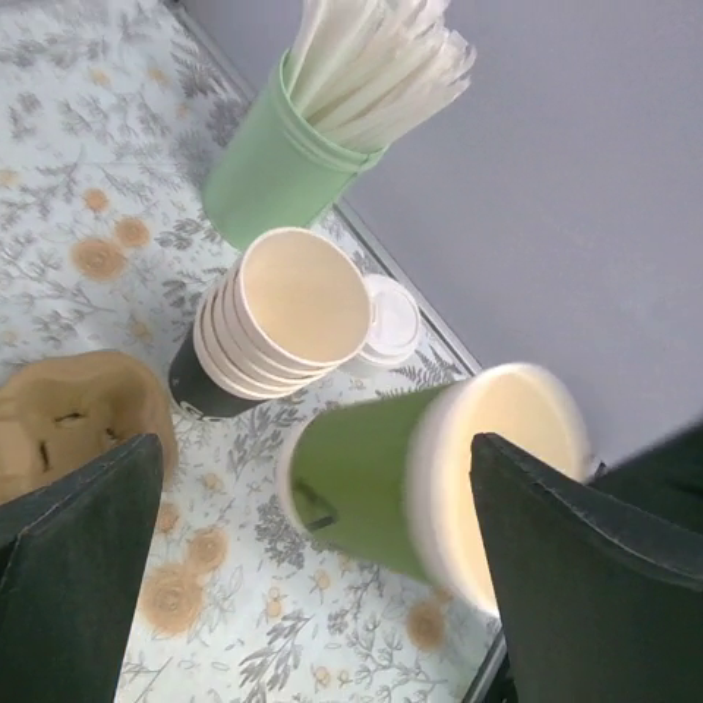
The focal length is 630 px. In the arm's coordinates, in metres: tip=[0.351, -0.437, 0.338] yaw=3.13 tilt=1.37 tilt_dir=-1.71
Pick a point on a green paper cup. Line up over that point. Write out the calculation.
Green paper cup: at (374, 467)
Going straight down, the gripper lands at: (53, 581)
Gap right in the image ≈ 0.055 m
Gap up in the image ≈ 0.014 m
Image right, in the arm's axes = (cos(yaw), sin(yaw)) = (cos(3.13), sin(3.13)) = (-1.000, 0.012)
Image up, in the arm's axes = (-sin(yaw), cos(yaw)) = (-0.012, -1.000)
Move = gap right * image right + gap up * image up = 0.055 * (-1.000, 0.012) + 0.014 * (-0.012, -1.000) = (-0.055, -0.013) m
Target = tip + move = (0.351, -0.437) + (-0.055, -0.013) = (0.296, -0.450) m
Distance to move = sqrt((-0.055)^2 + (-0.013)^2) = 0.057 m
Lined up before moving (within 0.02 m)? 0.057 >= 0.02, so no
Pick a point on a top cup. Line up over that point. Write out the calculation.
Top cup: at (296, 300)
Going straight down, the gripper lands at: (53, 581)
Gap right in the image ≈ 0.078 m
Gap up in the image ≈ 0.143 m
Image right, in the arm's axes = (cos(yaw), sin(yaw)) = (cos(3.13), sin(3.13)) = (-1.000, 0.012)
Image up, in the arm's axes = (-sin(yaw), cos(yaw)) = (-0.012, -1.000)
Move = gap right * image right + gap up * image up = 0.078 * (-1.000, 0.012) + 0.143 * (-0.012, -1.000) = (-0.080, -0.142) m
Target = tip + move = (0.351, -0.437) + (-0.080, -0.142) = (0.271, -0.579) m
Distance to move = sqrt((-0.080)^2 + (-0.142)^2) = 0.163 m
Lined up before moving (within 0.02 m)? 0.163 >= 0.02, so no
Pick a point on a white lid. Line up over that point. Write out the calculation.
White lid: at (396, 330)
Going straight down, the gripper lands at: (53, 581)
Gap right in the image ≈ 0.243 m
Gap up in the image ≈ 0.226 m
Image right, in the arm's axes = (cos(yaw), sin(yaw)) = (cos(3.13), sin(3.13)) = (-1.000, 0.012)
Image up, in the arm's axes = (-sin(yaw), cos(yaw)) = (-0.012, -1.000)
Move = gap right * image right + gap up * image up = 0.243 * (-1.000, 0.012) + 0.226 * (-0.012, -1.000) = (-0.246, -0.223) m
Target = tip + move = (0.351, -0.437) + (-0.246, -0.223) = (0.105, -0.660) m
Distance to move = sqrt((-0.246)^2 + (-0.223)^2) = 0.332 m
Lined up before moving (within 0.02 m)? 0.332 >= 0.02, so no
